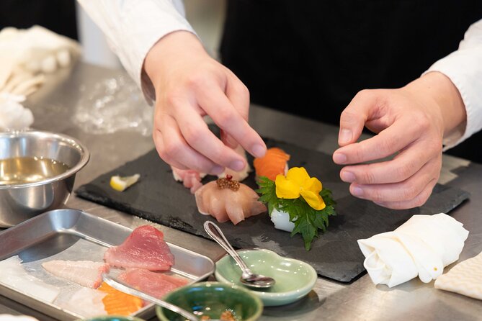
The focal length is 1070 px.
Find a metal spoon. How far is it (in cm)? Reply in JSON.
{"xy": [246, 270], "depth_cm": 95.0}
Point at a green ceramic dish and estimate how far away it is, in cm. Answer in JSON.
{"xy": [273, 268], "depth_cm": 96.7}
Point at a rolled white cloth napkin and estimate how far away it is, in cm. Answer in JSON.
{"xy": [414, 249], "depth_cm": 97.1}
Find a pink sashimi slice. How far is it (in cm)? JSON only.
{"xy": [228, 202], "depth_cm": 106.7}
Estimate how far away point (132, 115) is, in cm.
137.5
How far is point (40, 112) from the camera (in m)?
1.392
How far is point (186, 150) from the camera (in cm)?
98.7
